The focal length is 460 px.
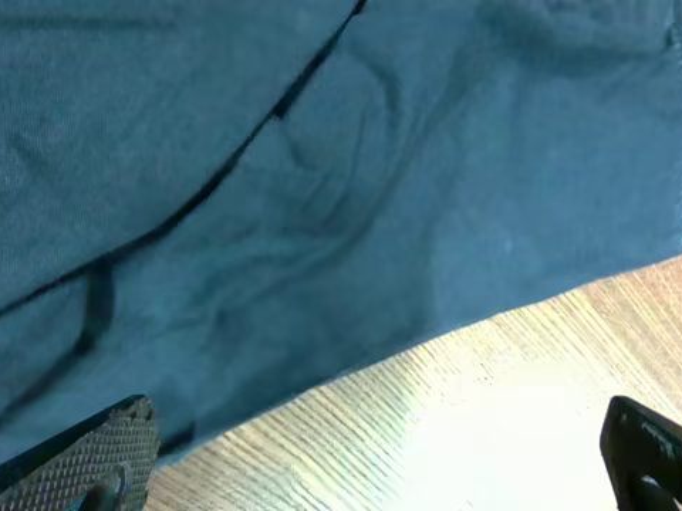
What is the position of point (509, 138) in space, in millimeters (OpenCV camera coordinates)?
(56, -39, 148)

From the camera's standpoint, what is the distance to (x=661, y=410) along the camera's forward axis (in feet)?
0.69

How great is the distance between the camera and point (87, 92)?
8.9 cm

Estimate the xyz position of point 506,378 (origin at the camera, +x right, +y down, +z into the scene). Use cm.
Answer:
(6.8, 5.0, 18.3)

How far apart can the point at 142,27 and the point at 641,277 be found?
0.673ft

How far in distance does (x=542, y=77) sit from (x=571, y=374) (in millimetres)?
124

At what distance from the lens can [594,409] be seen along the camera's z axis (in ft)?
0.65

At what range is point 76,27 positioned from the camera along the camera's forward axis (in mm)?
89

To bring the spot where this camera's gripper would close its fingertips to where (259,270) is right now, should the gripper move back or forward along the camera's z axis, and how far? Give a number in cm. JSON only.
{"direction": "forward", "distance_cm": 3.1}

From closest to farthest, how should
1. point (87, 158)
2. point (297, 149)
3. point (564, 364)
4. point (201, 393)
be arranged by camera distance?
1. point (87, 158)
2. point (297, 149)
3. point (201, 393)
4. point (564, 364)

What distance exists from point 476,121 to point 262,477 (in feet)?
0.47

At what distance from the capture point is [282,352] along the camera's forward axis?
0.14m

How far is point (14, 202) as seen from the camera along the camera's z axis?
86mm

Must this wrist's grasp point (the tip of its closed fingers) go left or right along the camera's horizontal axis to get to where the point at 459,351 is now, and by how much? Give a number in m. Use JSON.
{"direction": "right", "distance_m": 0.038}

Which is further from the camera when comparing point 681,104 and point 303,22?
point 681,104

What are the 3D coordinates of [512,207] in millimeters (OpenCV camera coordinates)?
(60, -17, 157)

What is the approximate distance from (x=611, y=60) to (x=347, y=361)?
138 millimetres

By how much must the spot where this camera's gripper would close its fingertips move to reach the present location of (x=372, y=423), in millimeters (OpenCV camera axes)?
(4, 29, 77)

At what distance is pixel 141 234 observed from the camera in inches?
3.85

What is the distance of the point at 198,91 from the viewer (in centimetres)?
9.8

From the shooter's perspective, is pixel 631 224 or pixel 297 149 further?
pixel 631 224

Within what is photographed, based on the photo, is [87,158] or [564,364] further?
[564,364]

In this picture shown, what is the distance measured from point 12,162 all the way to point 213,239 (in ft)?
0.13

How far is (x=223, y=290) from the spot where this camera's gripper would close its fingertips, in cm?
5.3

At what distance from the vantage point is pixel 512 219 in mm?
159

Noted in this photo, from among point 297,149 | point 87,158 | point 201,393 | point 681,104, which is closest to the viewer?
point 87,158

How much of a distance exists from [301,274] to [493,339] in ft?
0.29
